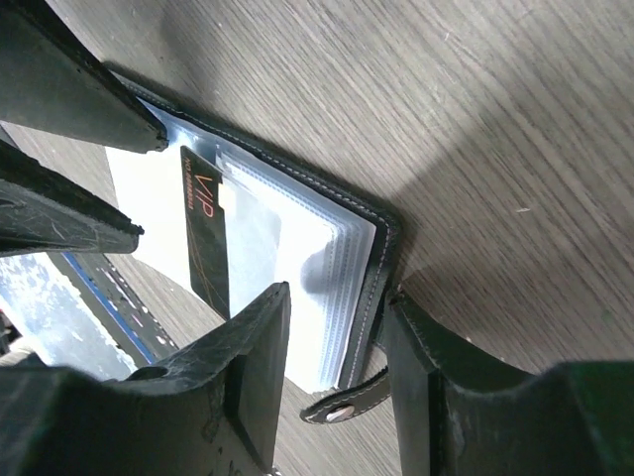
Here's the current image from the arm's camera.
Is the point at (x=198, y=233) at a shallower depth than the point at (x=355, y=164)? No
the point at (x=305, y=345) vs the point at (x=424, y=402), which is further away The point at (x=305, y=345)
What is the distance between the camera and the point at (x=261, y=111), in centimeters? ~15 cm
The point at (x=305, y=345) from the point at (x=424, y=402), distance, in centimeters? ~10 cm
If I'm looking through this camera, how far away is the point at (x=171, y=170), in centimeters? ~18 cm
